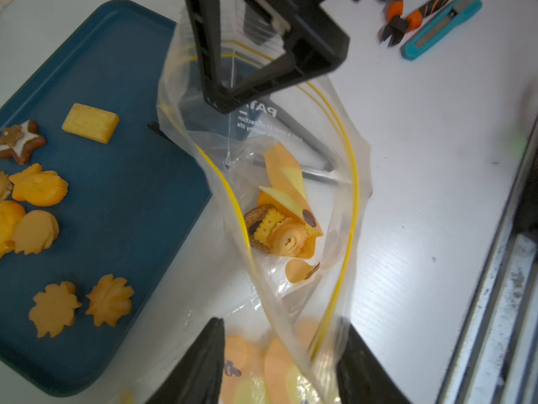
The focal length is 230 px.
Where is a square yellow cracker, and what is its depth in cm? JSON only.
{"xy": [90, 122], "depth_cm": 25.6}
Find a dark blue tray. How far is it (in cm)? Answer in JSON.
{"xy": [126, 213], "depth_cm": 24.1}
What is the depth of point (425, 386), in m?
0.21
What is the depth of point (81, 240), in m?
0.23
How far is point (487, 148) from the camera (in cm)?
27.4
